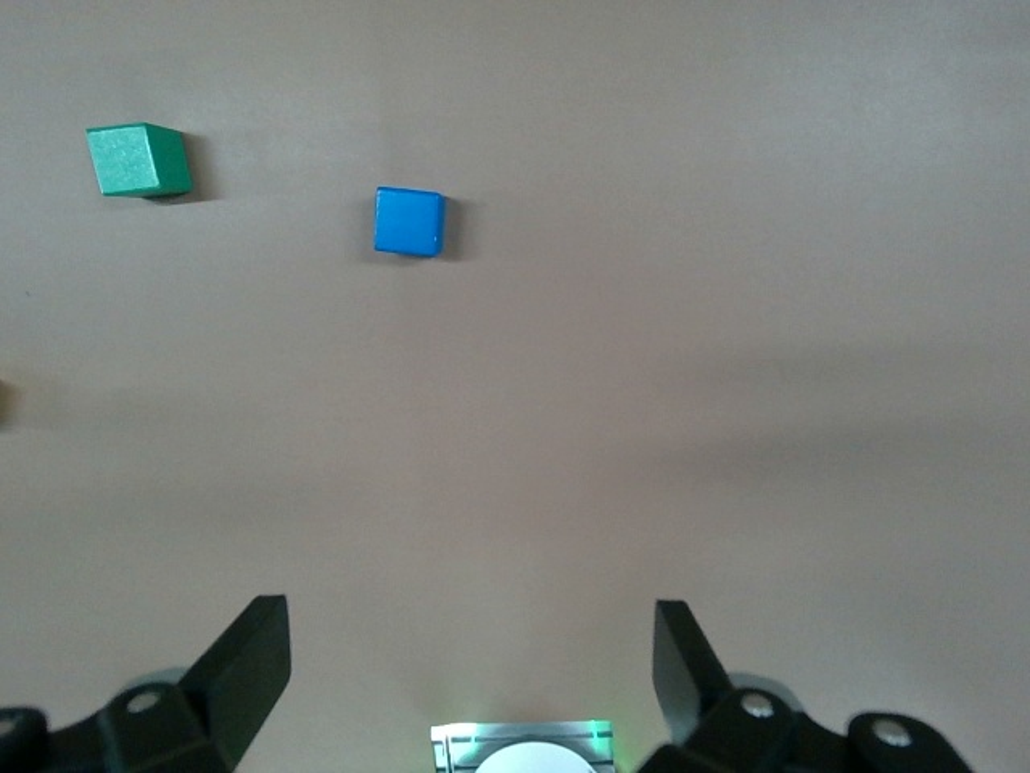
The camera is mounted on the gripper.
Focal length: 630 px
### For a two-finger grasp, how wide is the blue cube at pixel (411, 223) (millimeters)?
Approximately 57 mm.

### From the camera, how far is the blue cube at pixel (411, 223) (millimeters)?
It's 490 mm away.

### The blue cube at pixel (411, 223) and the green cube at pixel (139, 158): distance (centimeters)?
About 21.6 cm, straight-line.

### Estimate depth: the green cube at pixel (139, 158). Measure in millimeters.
About 480 mm from the camera.

